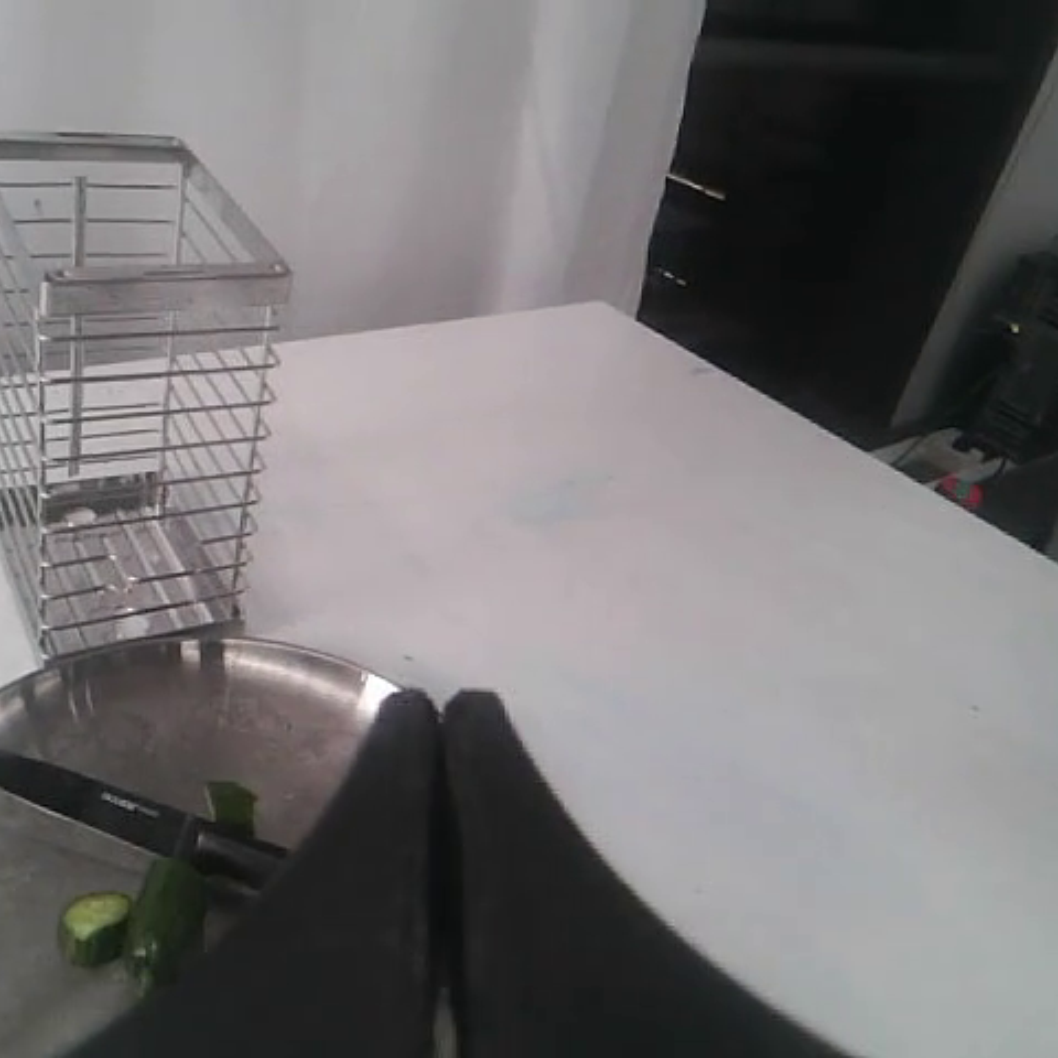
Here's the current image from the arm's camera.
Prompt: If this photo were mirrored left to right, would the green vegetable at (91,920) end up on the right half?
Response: Yes

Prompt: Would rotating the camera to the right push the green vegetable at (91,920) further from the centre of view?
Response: Yes

